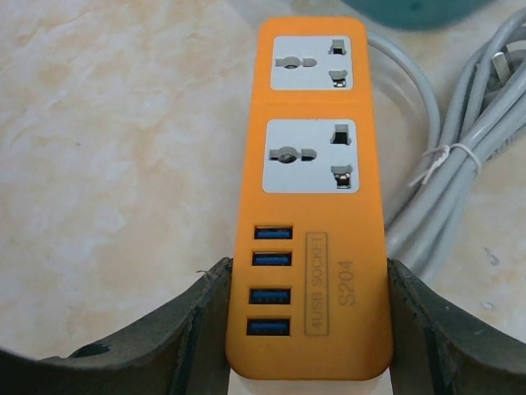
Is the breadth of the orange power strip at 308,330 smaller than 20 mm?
No.
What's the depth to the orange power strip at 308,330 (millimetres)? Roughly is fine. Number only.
122
